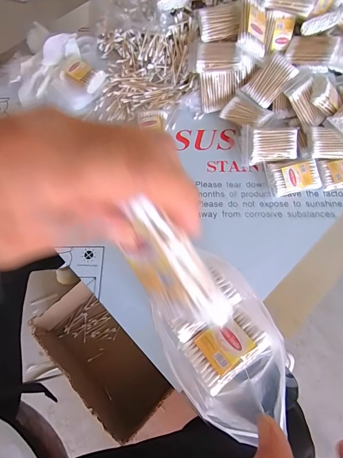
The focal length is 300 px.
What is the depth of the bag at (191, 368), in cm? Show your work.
Edge pixels: (198, 250), (284, 406)
Physical size ≈ 16.6 cm
Apparent size = √((284 − 198)² + (406 − 250)²) = 178 px
Depth = focal length × physical size / apparent size = 300 × 16.6 / 178 = 28.0 cm
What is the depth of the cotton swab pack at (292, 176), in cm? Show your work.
Edge pixels: (267, 181), (318, 171)
Physical size ≈ 8.5 cm
Apparent size = √((318 − 267)² + (181 − 171)²) = 52 px
Depth = focal length × physical size / apparent size = 300 × 8.5 / 52 = 49.0 cm
